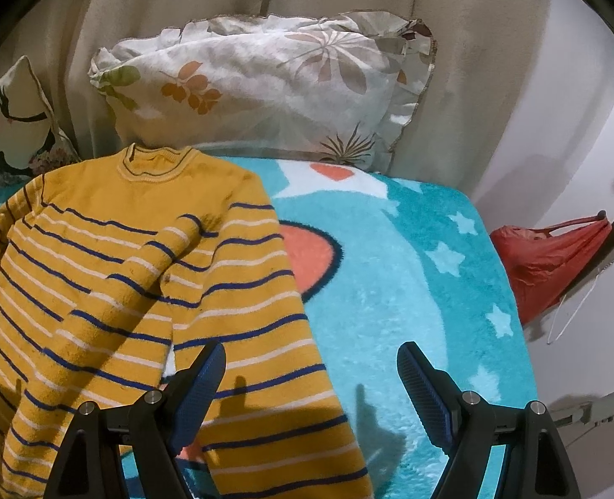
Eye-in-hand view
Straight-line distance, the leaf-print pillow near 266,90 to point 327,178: 14.4 cm.
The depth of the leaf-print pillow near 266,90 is 27.1 cm.
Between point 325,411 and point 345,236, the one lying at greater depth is point 345,236.
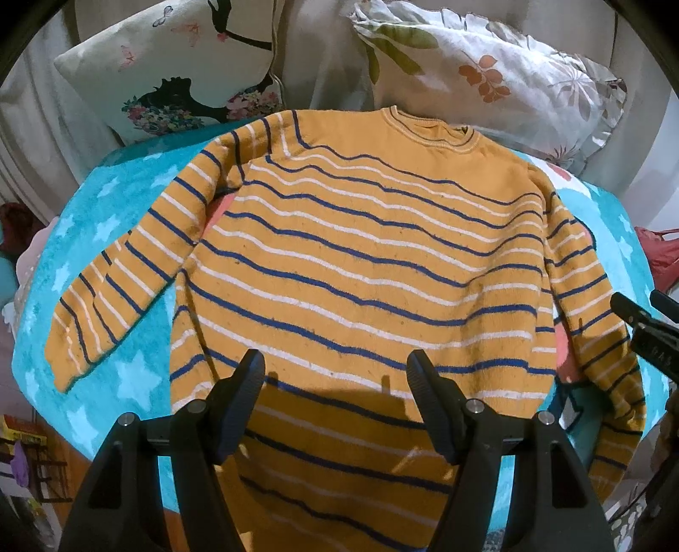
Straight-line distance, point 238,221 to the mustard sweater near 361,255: 11.9 cm.
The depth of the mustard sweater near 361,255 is 21.3 cm.
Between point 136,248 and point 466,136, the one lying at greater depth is point 466,136.
